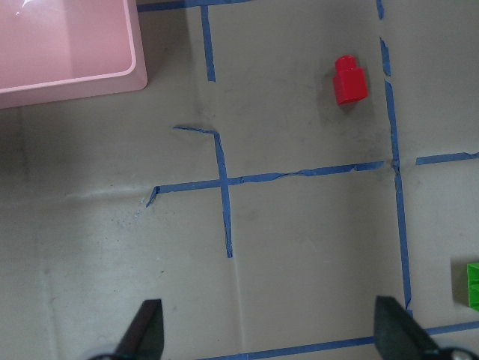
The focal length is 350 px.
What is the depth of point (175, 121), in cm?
46.3
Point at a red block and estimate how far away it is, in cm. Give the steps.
Pixel: (349, 79)
Edges: (344, 55), (353, 101)
Size in pixels = sqrt((353 - 344)^2 + (101 - 55)^2) = 47 px
Real size ≈ 6.2 cm
Depth = focal length * real size / size in pixels = 350 * 6.2 / 47 = 46.2 cm
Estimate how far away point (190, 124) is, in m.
0.464
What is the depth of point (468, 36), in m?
0.479
